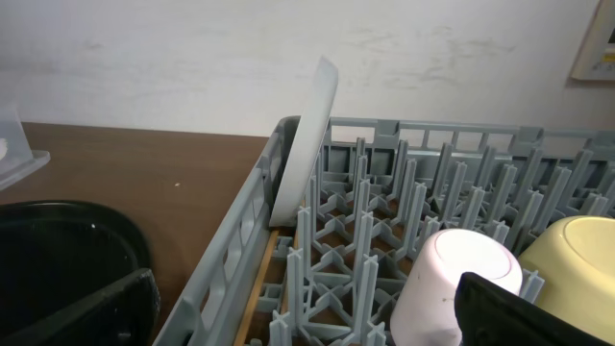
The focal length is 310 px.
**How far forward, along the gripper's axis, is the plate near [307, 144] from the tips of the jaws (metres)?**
0.163 metres

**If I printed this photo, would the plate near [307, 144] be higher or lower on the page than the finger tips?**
higher

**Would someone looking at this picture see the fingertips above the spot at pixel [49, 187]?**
no

